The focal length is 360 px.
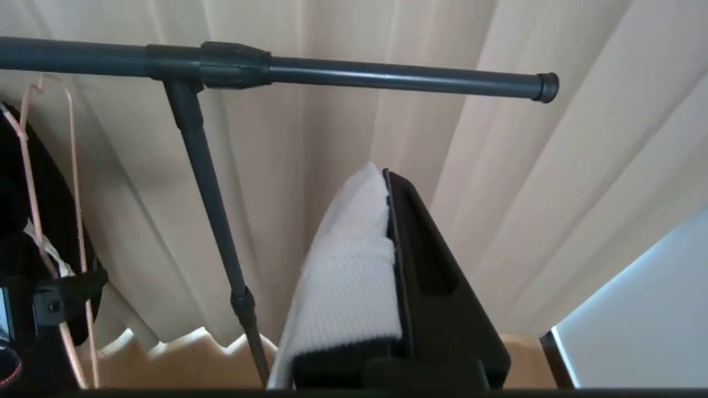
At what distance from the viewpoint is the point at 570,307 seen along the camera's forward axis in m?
1.17

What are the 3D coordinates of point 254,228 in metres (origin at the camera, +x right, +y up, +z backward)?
(-0.227, -0.064, -0.825)

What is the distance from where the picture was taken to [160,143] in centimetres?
66.6

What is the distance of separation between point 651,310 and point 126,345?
1.65 meters

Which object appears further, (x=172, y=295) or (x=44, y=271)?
(x=172, y=295)

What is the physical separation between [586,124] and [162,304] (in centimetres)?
122.5

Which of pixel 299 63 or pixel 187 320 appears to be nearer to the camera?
pixel 299 63

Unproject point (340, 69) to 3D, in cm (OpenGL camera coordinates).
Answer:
(-1.1, 10.4, -28.5)

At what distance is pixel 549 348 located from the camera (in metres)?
1.35

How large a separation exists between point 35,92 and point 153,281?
61.7cm

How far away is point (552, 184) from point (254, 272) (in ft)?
2.47

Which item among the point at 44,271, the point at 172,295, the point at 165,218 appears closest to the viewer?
the point at 44,271

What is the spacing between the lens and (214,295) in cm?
106.8

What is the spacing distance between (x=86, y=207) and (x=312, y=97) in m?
0.56

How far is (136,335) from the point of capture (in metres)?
1.18

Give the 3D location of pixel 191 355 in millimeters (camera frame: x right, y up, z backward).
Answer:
(-583, -558, -1280)

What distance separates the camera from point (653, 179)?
737 millimetres

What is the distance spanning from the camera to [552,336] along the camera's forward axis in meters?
1.32

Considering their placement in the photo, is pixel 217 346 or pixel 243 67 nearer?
pixel 243 67

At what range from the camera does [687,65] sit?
1.835ft

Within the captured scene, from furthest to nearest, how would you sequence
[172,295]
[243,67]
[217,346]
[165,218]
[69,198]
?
1. [217,346]
2. [172,295]
3. [165,218]
4. [69,198]
5. [243,67]

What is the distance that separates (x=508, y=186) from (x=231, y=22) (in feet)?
1.98

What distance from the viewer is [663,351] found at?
882 millimetres
